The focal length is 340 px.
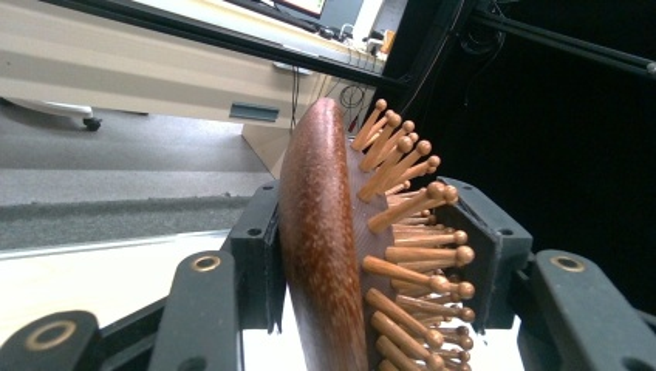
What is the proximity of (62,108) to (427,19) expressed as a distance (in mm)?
1544

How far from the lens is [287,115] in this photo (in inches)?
58.35

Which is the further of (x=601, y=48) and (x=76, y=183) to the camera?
(x=76, y=183)

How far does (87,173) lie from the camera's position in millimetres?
1267

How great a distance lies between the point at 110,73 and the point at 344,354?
126.3 centimetres

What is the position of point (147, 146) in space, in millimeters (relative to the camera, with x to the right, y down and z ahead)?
(-855, -185, 1575)

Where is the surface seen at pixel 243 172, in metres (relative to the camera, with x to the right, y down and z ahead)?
(-0.430, -0.066, 1.694)

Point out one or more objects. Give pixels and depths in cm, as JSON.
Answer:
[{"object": "hairbrush", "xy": [324, 255], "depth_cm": 6.8}]

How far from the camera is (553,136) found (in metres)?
1.117

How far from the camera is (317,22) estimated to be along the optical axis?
1.608 meters

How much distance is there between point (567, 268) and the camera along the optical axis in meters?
0.069

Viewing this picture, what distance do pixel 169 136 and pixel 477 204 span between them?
1.852 metres

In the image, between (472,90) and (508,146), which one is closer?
(508,146)

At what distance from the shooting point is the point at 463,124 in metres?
1.381

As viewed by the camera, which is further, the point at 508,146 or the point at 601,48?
the point at 508,146

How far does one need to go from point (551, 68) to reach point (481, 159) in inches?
15.21

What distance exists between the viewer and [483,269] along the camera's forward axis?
0.083 meters

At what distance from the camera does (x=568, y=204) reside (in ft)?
3.590
